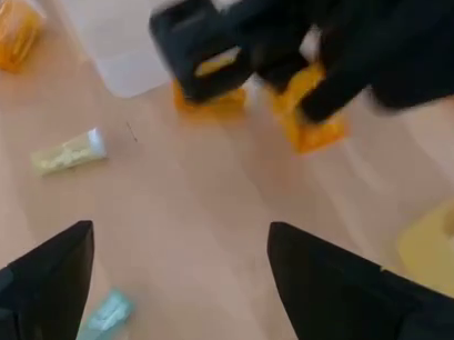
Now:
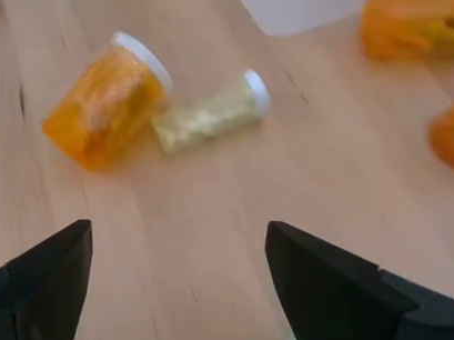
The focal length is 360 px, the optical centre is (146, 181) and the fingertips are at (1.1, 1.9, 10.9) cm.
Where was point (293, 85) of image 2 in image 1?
[130, 130]
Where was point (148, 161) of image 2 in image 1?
[30, 184]
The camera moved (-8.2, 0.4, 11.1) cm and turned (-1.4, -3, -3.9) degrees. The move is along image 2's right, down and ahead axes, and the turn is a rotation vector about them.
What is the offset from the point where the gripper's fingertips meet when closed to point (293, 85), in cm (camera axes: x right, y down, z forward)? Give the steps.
In image 1: (130, 130)
Lens distortion: small
With the camera's turn undone = (130, 130) rotated by (1.4, 3, 3.9) degrees = (153, 121)
Parallax in x = 153 - 293 = -140 px
Pixels from centre = 153 - 146 = 7 px
Depth = (focal length × move right - pixels from centre × move ahead) / parallax = (360 × (-8.2) - 7 × 11.1) / (-140) = (-2952 - 77.7) / (-140) = -3029.7 / (-140) = 21.6 cm
Right of the camera ≈ 8.9 cm
Down from the camera ≈ -5.9 cm
Offset = (right, down, depth) - fingertips = (8.9, -5.9, 21.6) - (1.1, 1.9, 10.9) = (7.8, -7.8, 10.7) cm
Would the fingertips close on that exact spot? no
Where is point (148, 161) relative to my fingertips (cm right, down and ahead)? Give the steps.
In image 1: (30, 184)
Lens distortion: small
With the camera's turn undone = (30, 184) rotated by (1.4, 3, 3.9) degrees = (51, 168)
Parallax in x = 51 - 148 = -97 px
Pixels from centre = 51 - 146 = -95 px
Depth = (focal length × move right - pixels from centre × move ahead) / parallax = (360 × (-8.2) - (-95) × 11.1) / (-97) = (-2952 - (-1054.5)) / (-97) = -1897.5 / (-97) = 19.6 cm
Right of the camera = (x - centre x) × depth / focal length = (148 - 146) × 19.6 / 360 = 0.1 cm
Down from the camera = (y - centre y) × depth / focal length = (161 - 181) × 19.6 / 360 = -1.1 cm
Offset = (right, down, depth) - fingertips = (0.1, -1.1, 19.6) - (1.1, 1.9, 10.9) = (-1.0, -3.0, 8.7) cm
Would the fingertips close on that exact spot? no
